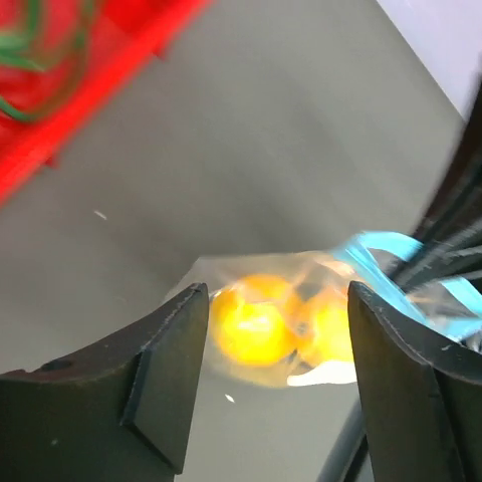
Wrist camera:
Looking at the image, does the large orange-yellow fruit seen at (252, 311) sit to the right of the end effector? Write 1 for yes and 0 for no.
0
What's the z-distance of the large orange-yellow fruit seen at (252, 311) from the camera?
262mm
